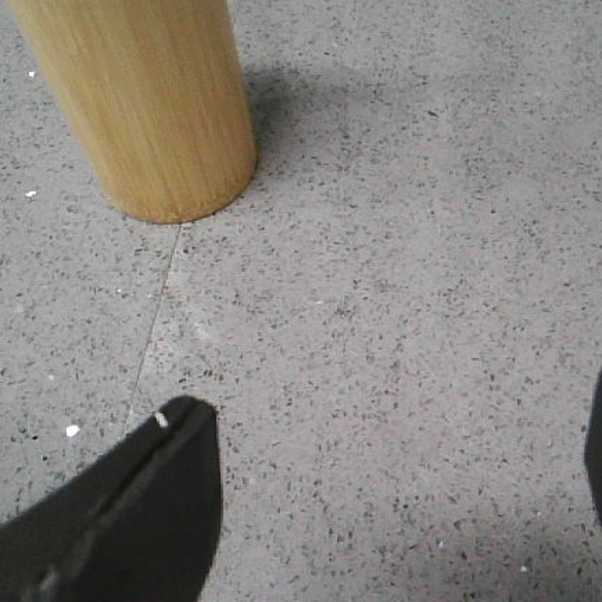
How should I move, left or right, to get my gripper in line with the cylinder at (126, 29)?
Left for the cylinder at (126, 29).
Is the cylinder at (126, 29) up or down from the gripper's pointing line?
The gripper should go up.
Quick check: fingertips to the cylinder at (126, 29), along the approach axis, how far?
About 16.0 cm, forward only.
